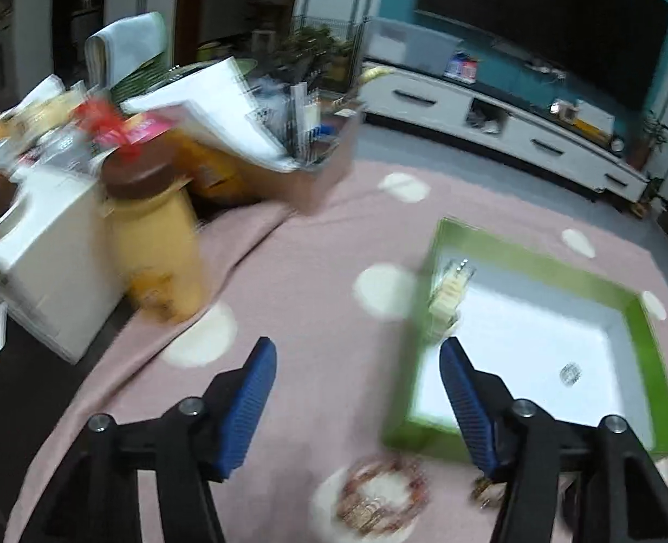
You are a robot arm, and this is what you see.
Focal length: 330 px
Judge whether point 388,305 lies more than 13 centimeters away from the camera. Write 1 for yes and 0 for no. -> 1
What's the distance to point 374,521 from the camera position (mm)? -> Roughly 175 millimeters.
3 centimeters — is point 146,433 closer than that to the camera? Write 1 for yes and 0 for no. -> 0
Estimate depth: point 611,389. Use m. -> Roughly 0.256 meters.
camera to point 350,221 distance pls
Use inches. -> Roughly 15.4 inches.
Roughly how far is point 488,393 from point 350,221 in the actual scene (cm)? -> Roughly 32.6 centimeters.
